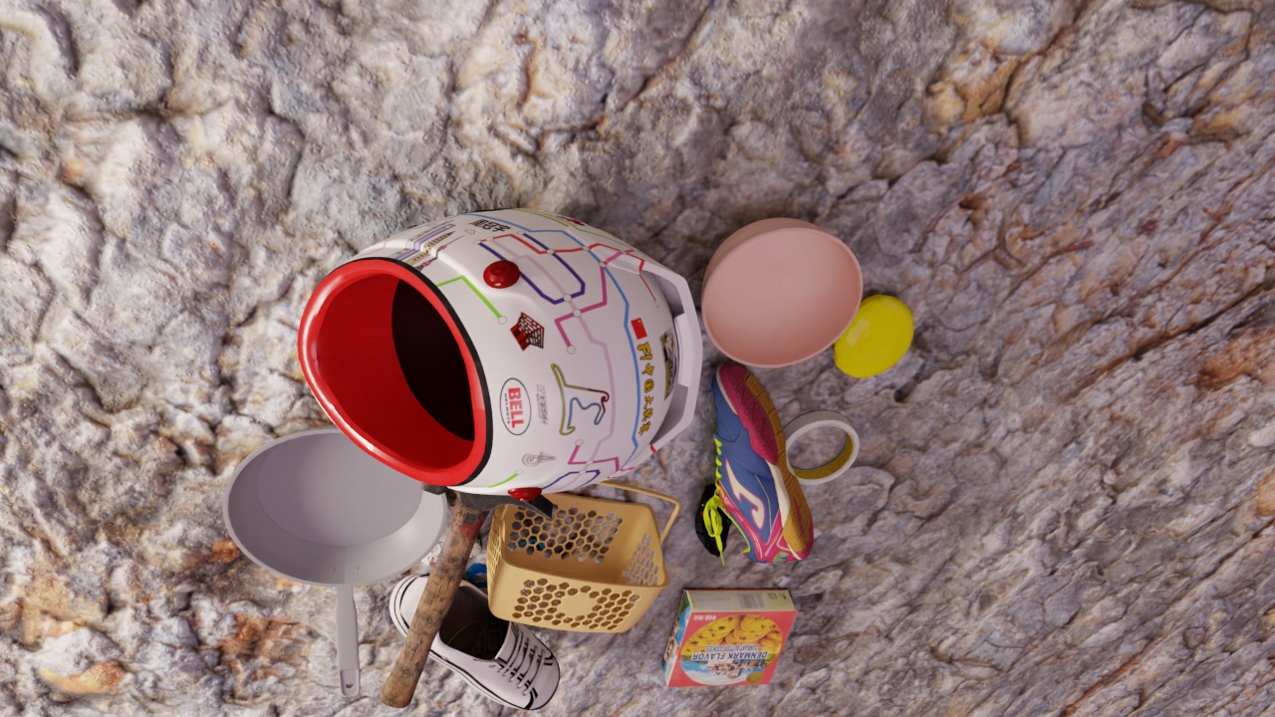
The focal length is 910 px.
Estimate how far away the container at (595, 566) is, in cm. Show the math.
Opposite edges: (485, 560), (664, 560)
Actual size: about 19.0 cm
Size in pixels = 664 - 485 = 179 px
Depth = focal length * actual size / size in pixels = 910 * 19.0 / 179 = 96.6 cm
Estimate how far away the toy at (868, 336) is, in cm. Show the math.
Opposite edges: (899, 299), (849, 376)
Actual size: about 9.4 cm
Size in pixels = sqrt((899 - 849)^2 + (376 - 299)^2) = 92 px
Depth = focal length * actual size / size in pixels = 910 * 9.4 / 92 = 93.0 cm
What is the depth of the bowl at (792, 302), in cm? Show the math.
Opposite edges: (702, 290), (863, 290)
Actual size: about 15.3 cm
Size in pixels = 863 - 702 = 161 px
Depth = focal length * actual size / size in pixels = 910 * 15.3 / 161 = 86.5 cm
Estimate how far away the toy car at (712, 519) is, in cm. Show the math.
Opposite edges: (709, 483), (724, 564)
Actual size: about 9.5 cm
Size in pixels = sqrt((724 - 709)^2 + (564 - 483)^2) = 82 px
Depth = focal length * actual size / size in pixels = 910 * 9.5 / 82 = 105.4 cm
